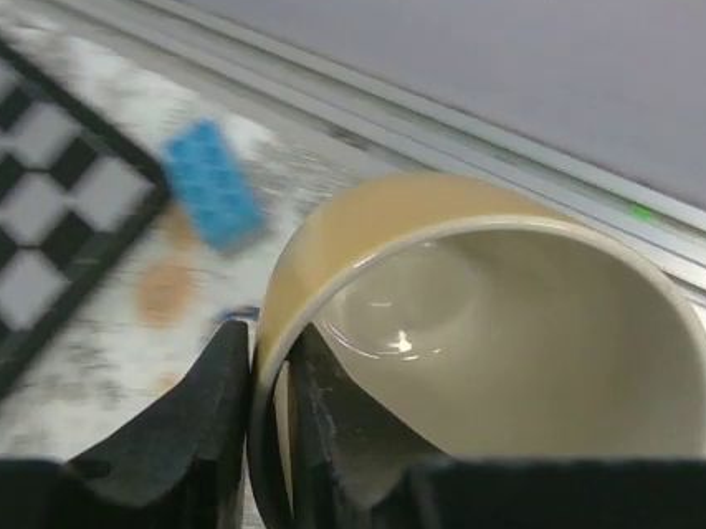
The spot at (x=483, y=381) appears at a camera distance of 186 millimeters.
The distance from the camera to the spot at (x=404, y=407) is 189 millimeters.
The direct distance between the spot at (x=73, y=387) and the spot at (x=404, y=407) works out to 256 millimeters.
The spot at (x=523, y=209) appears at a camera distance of 124 millimeters.
